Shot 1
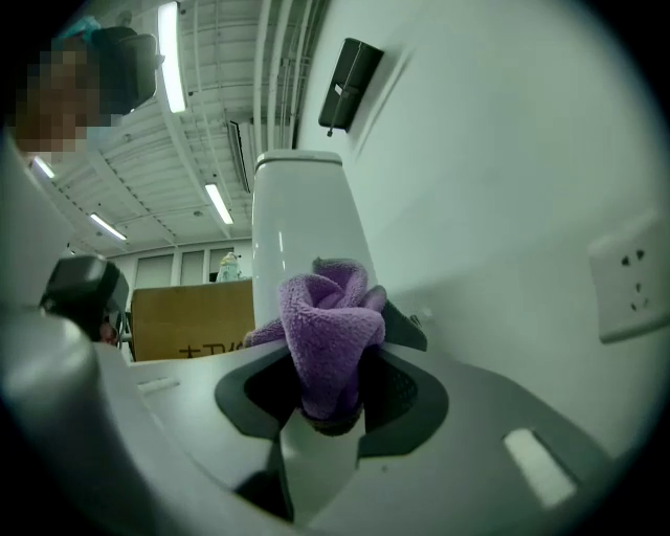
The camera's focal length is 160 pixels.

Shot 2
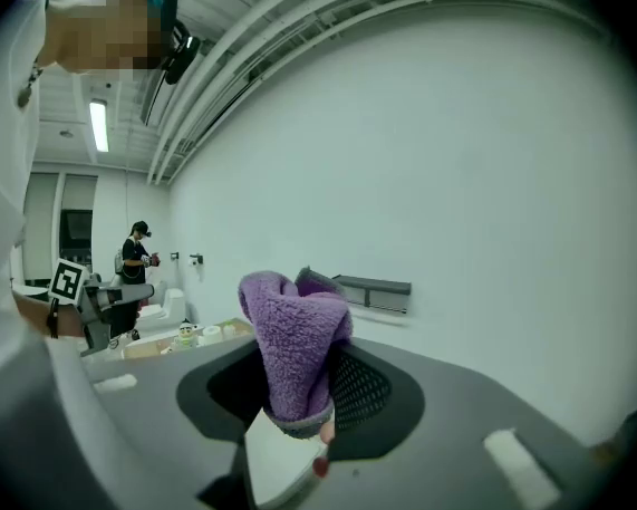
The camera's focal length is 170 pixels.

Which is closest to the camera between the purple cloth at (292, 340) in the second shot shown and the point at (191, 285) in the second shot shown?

That would be the purple cloth at (292, 340) in the second shot shown.

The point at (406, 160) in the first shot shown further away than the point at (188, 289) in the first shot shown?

No

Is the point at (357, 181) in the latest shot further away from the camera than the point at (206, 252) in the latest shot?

No

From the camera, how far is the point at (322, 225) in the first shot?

16.2 centimetres or so.

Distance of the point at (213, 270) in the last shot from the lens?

The camera is 145.1 centimetres from the point at (213, 270) in the last shot.

